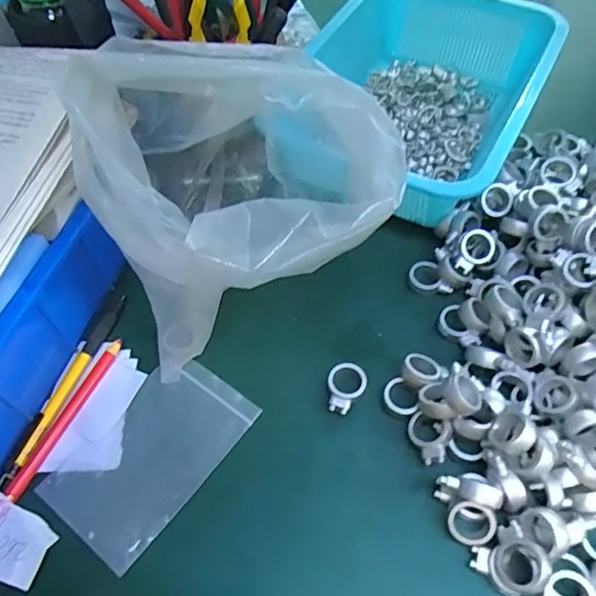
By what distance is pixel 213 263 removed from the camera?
250 millimetres

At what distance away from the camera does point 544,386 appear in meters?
0.34

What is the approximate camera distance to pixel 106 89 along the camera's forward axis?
0.29 m

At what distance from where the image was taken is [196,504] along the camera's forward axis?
12.74 inches

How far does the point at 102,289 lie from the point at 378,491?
25.0cm

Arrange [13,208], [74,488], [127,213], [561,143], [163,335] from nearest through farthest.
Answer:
[127,213] < [13,208] < [74,488] < [163,335] < [561,143]

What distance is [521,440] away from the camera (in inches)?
11.67

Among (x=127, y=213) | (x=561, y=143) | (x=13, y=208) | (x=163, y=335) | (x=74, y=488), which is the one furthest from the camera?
(x=561, y=143)

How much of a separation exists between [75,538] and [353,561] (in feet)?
0.54

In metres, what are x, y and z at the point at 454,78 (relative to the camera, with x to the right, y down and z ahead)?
(0.157, -0.221, 0.528)

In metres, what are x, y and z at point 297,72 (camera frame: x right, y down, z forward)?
(0.000, -0.124, 0.288)

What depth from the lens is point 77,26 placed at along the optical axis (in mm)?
345

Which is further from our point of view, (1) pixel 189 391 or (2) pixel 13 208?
(1) pixel 189 391

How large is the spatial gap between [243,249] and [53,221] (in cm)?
14.2

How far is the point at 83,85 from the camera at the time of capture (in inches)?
10.74

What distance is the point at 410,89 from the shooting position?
51.6 centimetres

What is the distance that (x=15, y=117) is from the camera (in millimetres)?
320

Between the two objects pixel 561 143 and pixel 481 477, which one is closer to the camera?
pixel 481 477

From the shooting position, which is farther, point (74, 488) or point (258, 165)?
point (258, 165)

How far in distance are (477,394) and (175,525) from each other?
20.1cm

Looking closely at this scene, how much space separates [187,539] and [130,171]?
21.4 cm

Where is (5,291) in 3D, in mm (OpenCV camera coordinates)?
(-172, -4, 308)

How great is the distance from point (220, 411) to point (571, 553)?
223 millimetres
